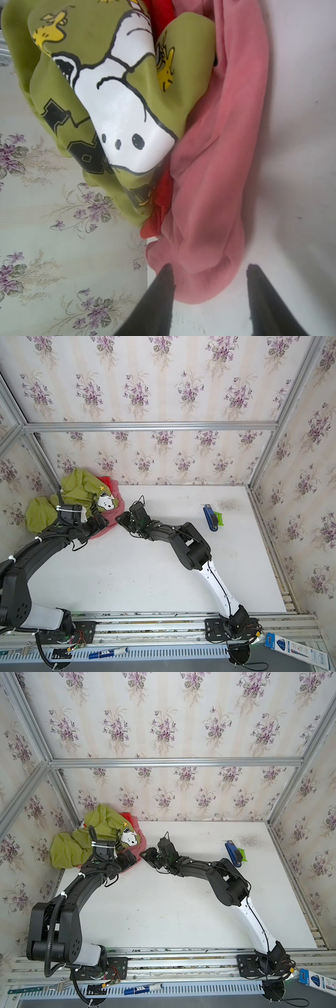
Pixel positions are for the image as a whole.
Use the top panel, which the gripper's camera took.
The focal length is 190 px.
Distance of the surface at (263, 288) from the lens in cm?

roughly 6.5 centimeters

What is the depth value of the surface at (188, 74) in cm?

roughly 12.1 centimeters

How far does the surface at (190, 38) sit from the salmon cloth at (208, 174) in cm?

roughly 8.6 centimeters

